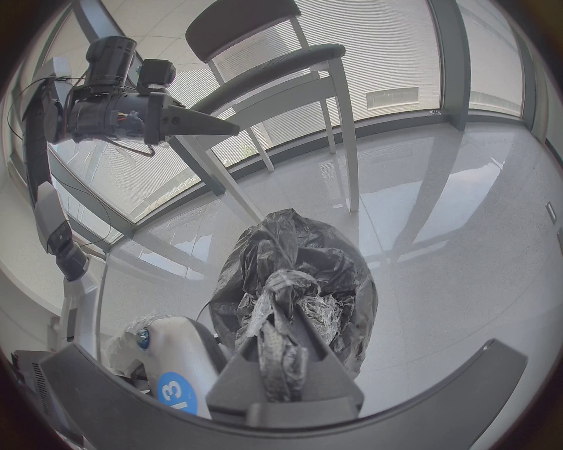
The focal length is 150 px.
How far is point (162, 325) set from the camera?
228 mm

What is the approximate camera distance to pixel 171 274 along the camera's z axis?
678 mm

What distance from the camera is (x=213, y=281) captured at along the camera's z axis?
0.549 m

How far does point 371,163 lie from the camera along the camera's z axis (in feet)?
1.816

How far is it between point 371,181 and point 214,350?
678 mm

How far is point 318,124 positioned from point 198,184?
0.855 meters

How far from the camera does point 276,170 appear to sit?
0.776 metres

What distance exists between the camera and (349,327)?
0.422 ft

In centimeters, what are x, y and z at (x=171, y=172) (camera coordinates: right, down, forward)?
(-77.6, -37.5, 90.6)

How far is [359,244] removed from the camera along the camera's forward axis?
0.414 m

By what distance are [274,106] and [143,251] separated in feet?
4.661

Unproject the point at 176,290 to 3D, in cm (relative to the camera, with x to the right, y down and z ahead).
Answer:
(-49.5, 31.0, 60.0)

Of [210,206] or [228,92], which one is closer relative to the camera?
[228,92]

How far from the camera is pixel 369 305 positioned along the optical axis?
140 millimetres

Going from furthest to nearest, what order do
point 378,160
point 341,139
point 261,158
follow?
1. point 261,158
2. point 341,139
3. point 378,160

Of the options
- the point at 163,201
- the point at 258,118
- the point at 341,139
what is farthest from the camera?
the point at 163,201

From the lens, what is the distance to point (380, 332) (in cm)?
27.2

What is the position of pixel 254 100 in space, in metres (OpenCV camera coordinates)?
(-0.049, -0.233, 0.233)

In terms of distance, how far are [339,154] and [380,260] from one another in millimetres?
524

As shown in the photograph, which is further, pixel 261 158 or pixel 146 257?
pixel 146 257

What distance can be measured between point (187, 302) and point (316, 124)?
104.2cm

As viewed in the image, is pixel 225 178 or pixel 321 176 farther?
pixel 321 176

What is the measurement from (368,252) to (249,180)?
69.5cm
